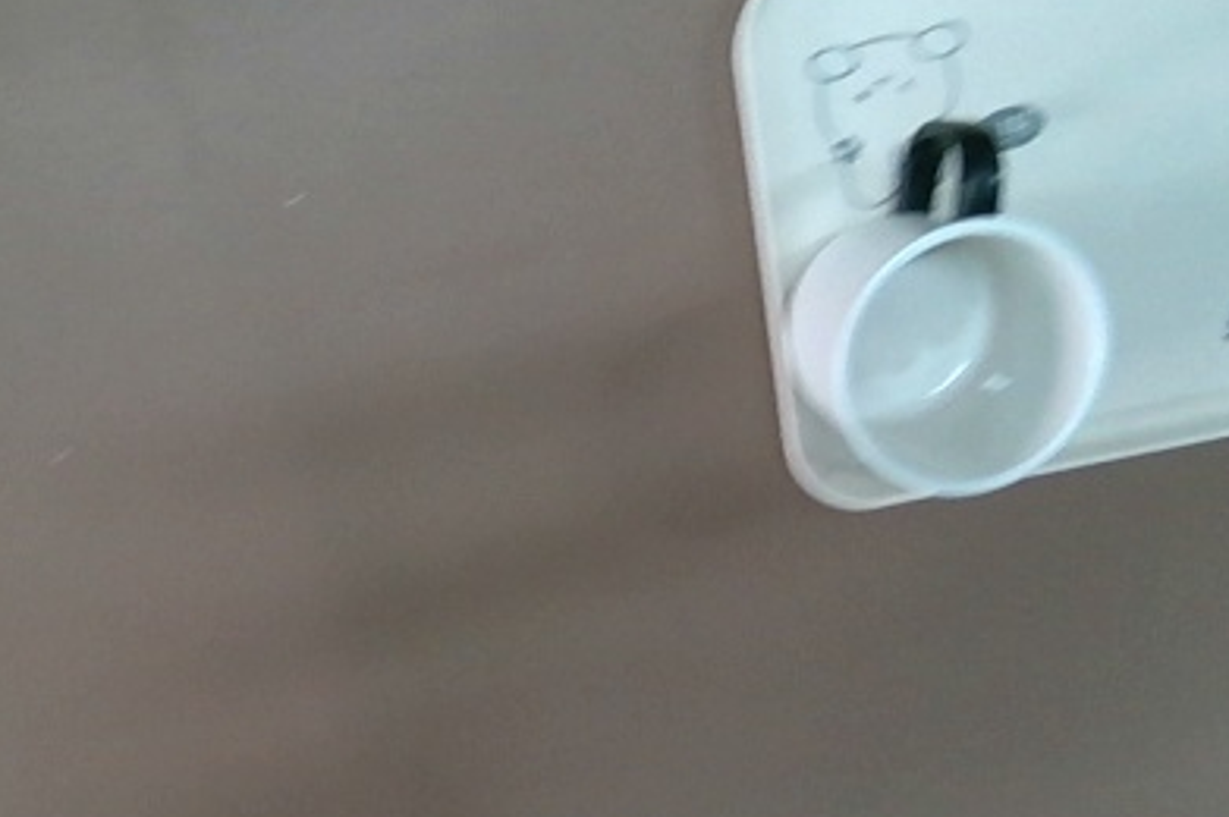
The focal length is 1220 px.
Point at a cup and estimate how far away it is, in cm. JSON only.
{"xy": [947, 337], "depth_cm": 49.9}
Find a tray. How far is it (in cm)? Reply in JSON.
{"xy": [1199, 48], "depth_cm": 46.6}
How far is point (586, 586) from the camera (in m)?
0.53
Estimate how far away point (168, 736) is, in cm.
54.7
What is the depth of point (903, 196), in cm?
47.1
